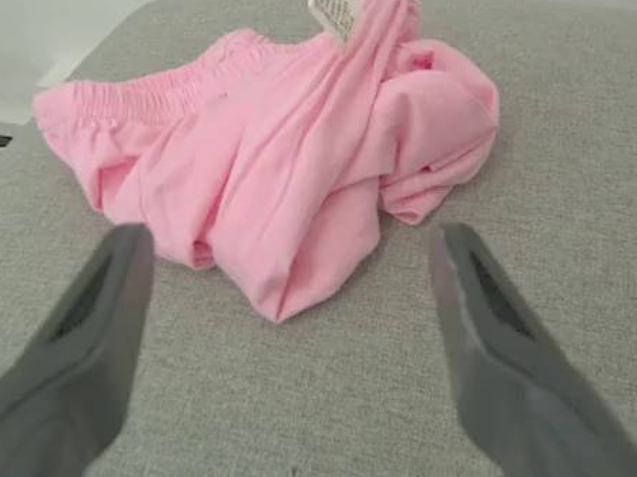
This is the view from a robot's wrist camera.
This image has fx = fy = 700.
Query: distance from the garment @ column 278, row 163 to the small white label @ column 331, row 6?
a: 3.1cm
b: 11.9cm
c: 23.5cm
d: 6.1cm
Result: d
Query: Taking depth into account, what's the distance between pixel column 569, row 214 and pixel column 107, row 415?
a: 23.9cm
b: 48.7cm
c: 34.1cm
d: 16.8cm
Result: a
Query: Is pixel column 569, row 214 nearer than 10cm to the camera or not?
a: No
b: Yes
Result: a
Query: What distance separates pixel column 74, row 225 from pixel column 562, row 17?
a: 64.0cm
b: 29.9cm
c: 14.0cm
d: 6.5cm
Result: b
Query: So how far away from us is the garment @ column 278, row 163 in this picture?
a: 5.9cm
b: 25.1cm
c: 2.9cm
d: 12.2cm
Result: b
Query: Which one's nearer, pixel column 498, row 227 or pixel column 562, row 17?
a: pixel column 562, row 17
b: pixel column 498, row 227
Result: b
